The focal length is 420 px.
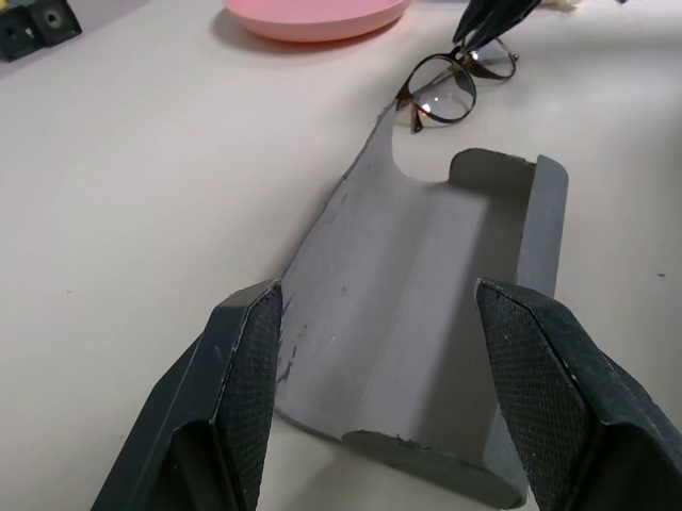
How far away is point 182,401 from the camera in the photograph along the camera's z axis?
62mm

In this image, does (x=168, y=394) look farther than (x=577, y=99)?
No

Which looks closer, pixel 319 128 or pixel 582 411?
pixel 582 411

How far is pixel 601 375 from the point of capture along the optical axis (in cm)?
6.3

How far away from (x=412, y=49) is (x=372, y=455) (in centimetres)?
31.4

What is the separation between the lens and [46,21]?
0.42 metres

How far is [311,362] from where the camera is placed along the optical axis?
162 mm

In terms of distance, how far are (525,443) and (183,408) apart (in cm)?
6.2

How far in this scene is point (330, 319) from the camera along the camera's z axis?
174 millimetres

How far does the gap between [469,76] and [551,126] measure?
0.222ft

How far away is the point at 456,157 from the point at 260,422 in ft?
0.57

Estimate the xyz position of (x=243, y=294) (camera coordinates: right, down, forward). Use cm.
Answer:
(-2.1, 0.8, 9.1)

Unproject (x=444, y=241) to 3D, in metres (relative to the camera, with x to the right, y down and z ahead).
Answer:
(0.049, -0.007, 0.198)

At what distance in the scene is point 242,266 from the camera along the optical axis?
0.20 meters

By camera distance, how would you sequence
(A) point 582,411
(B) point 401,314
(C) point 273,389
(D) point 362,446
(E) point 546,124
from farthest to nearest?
(E) point 546,124 → (B) point 401,314 → (D) point 362,446 → (C) point 273,389 → (A) point 582,411

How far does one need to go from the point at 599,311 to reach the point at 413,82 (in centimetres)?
19.7

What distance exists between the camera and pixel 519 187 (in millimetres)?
206

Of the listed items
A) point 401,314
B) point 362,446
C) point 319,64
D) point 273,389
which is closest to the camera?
point 273,389

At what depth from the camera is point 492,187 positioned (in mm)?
213

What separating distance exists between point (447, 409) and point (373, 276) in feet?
0.21

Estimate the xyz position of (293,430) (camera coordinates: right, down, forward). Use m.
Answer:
(-0.016, 0.061, 0.146)

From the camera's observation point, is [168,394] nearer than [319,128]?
Yes

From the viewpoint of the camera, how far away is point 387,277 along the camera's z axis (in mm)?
187
